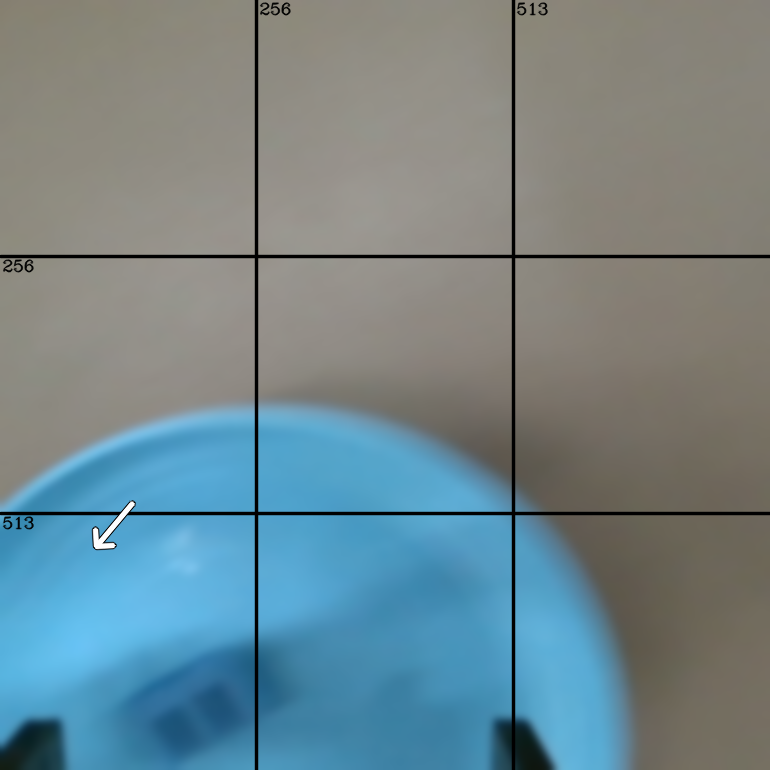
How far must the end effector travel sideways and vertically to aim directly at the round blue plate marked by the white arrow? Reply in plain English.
To aim the arm at the round blue plate marked by the white arrow, jog it 5.4 cm left and 3.4 cm up.
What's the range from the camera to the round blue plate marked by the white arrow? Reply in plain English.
The round blue plate marked by the white arrow sits 20.4 cm from the camera.
